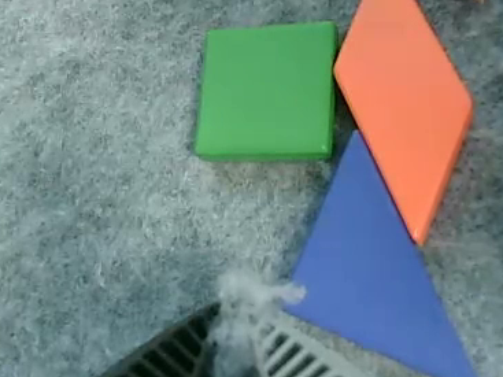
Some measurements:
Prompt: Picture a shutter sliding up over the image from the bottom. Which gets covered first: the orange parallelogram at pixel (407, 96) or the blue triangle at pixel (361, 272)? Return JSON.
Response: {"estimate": "the blue triangle"}

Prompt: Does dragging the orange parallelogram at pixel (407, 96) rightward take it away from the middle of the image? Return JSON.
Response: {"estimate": "yes"}

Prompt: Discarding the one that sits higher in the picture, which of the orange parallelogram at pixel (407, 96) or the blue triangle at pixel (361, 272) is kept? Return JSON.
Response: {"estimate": "the blue triangle"}

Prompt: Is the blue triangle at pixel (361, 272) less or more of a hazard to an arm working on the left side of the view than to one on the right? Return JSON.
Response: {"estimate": "less"}

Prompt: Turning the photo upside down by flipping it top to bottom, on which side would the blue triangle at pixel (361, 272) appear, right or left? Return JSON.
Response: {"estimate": "right"}

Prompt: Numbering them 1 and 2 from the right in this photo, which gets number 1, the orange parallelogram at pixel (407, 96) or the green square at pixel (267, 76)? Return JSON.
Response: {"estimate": "the orange parallelogram"}

